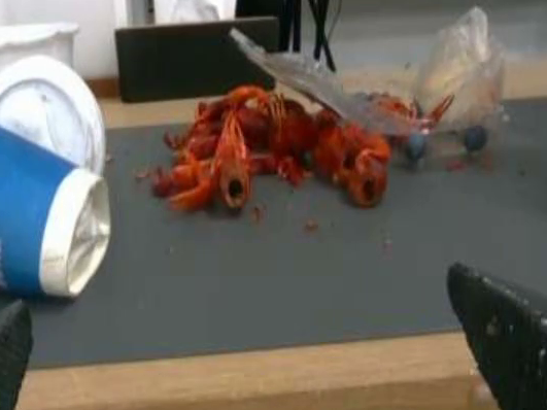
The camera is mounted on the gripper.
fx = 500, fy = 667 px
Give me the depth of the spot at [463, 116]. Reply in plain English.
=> The range from the camera to the spot at [463, 116] is 499 millimetres.
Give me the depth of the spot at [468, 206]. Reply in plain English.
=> The range from the camera to the spot at [468, 206] is 389 millimetres.
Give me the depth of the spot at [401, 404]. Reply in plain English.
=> The range from the camera to the spot at [401, 404] is 222 millimetres.
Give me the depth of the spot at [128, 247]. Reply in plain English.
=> The range from the camera to the spot at [128, 247] is 319 millimetres.
